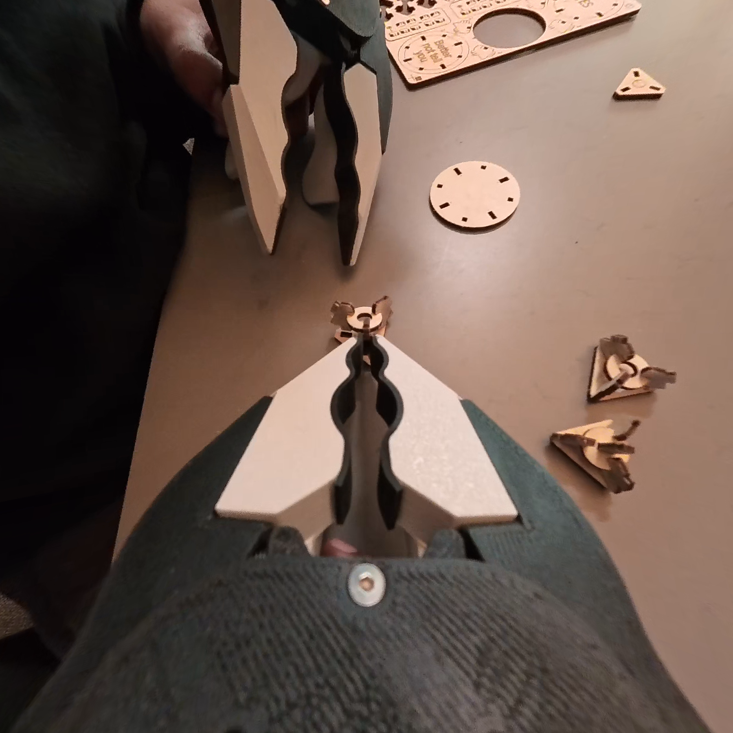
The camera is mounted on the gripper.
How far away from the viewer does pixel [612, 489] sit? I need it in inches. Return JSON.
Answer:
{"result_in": 5.1}
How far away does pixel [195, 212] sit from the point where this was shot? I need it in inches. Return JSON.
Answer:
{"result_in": 8.5}
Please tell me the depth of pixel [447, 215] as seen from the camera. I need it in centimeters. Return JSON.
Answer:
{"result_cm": 18.9}
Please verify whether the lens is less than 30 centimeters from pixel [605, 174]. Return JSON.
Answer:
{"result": true}
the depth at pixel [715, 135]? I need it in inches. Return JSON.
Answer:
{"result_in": 7.5}
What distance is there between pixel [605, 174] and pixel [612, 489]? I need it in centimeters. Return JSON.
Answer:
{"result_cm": 18.2}
